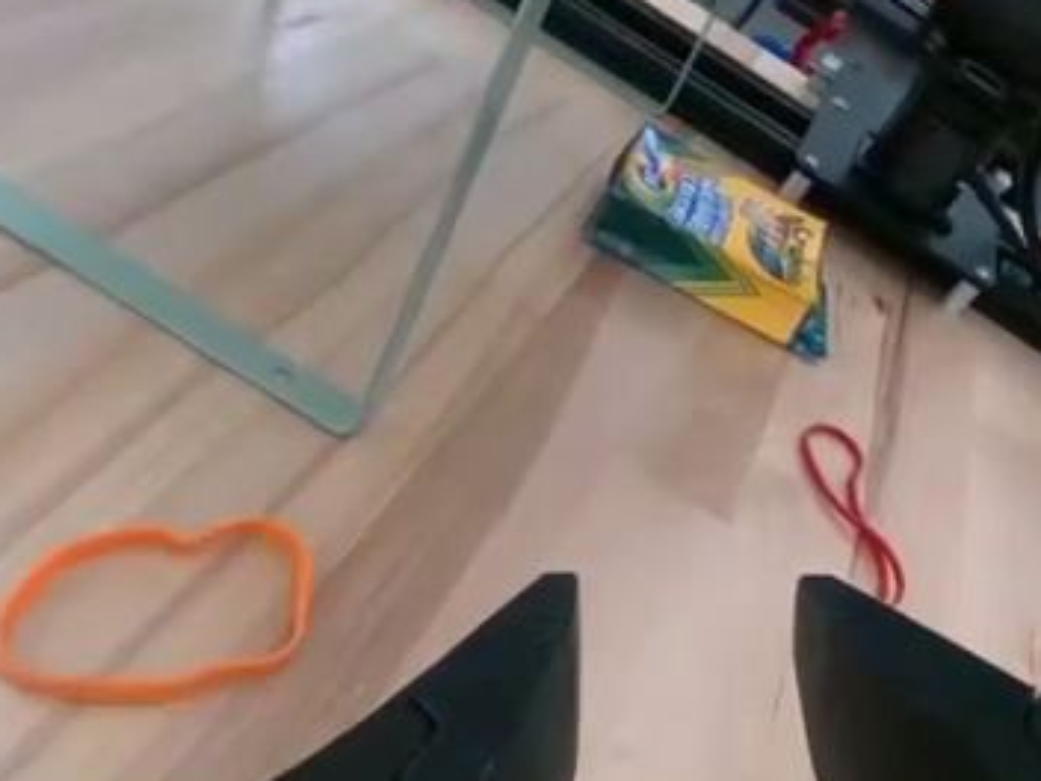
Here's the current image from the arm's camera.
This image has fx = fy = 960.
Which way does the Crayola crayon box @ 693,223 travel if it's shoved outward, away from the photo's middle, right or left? Right.
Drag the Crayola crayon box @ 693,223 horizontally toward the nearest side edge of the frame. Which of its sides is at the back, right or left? Left.
